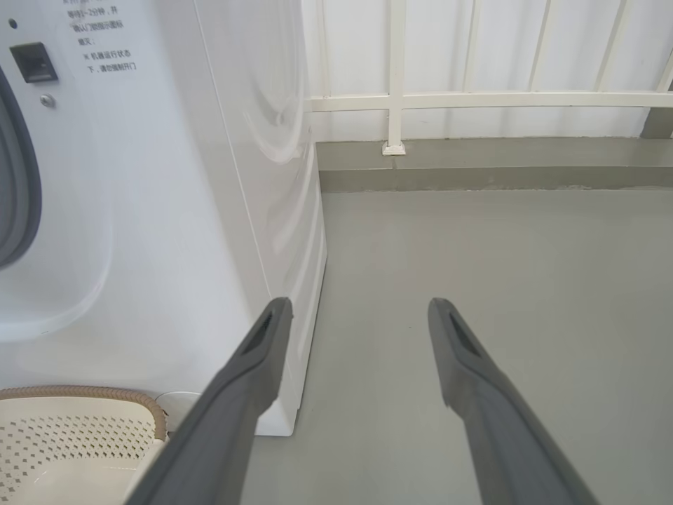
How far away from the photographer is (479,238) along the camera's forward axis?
746 millimetres

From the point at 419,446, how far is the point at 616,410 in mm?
270

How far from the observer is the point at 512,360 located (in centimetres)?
50.9

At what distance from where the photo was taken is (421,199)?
89.4 centimetres

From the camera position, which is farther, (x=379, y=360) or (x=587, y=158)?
(x=587, y=158)

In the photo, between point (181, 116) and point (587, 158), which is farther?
point (587, 158)

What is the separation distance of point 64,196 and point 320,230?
0.405 metres

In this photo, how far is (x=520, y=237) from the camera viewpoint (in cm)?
73.8

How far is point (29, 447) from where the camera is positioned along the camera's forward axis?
1.370 ft

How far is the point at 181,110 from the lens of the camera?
190 mm

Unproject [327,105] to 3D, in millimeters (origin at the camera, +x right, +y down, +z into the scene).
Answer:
(-24, -378, 882)

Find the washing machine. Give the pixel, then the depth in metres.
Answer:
[180, 211], 0.229 metres

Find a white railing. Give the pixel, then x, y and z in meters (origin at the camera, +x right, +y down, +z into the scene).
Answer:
(531,101), at (0.497, -0.387, 0.850)

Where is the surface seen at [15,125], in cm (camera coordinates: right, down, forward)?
(-21.1, -8.3, 22.2)

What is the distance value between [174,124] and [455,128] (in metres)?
0.999

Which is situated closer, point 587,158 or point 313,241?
point 313,241

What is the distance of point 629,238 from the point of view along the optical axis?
699mm

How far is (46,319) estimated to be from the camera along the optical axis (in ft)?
1.090

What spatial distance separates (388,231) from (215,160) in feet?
1.957
